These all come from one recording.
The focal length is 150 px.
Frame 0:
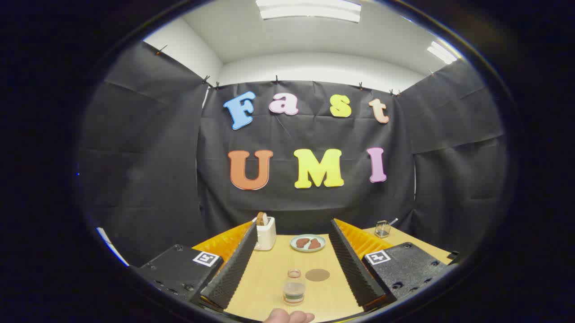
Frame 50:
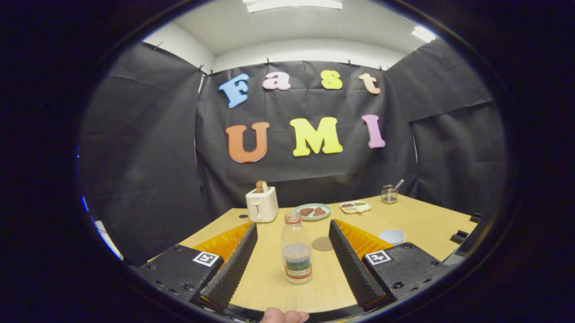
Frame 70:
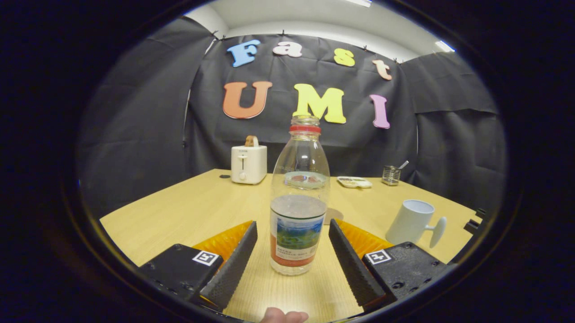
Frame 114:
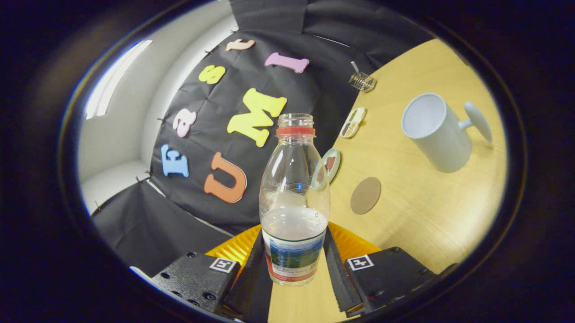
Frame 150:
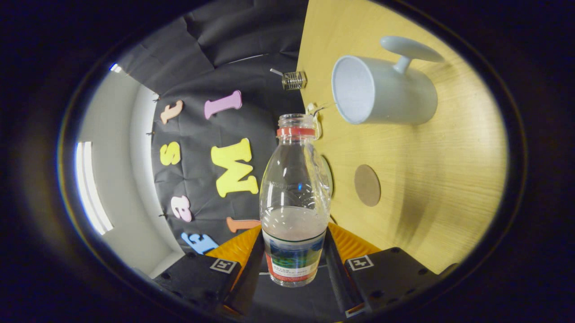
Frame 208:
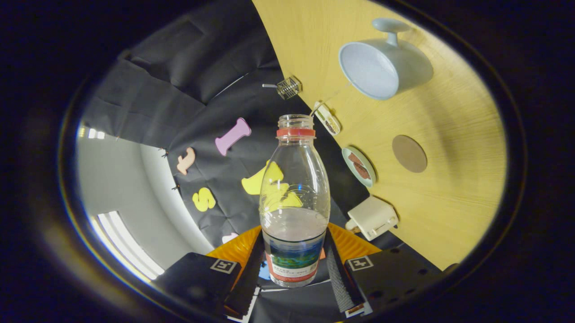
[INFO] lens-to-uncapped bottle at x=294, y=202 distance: 10.0 cm
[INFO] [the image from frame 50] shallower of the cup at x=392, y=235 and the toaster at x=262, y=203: the cup
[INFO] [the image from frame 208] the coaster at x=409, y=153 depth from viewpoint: 21.8 cm
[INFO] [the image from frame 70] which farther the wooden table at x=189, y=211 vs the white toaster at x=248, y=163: the white toaster
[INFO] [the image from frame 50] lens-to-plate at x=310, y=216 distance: 68.3 cm
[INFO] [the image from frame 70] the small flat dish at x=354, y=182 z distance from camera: 63.5 cm
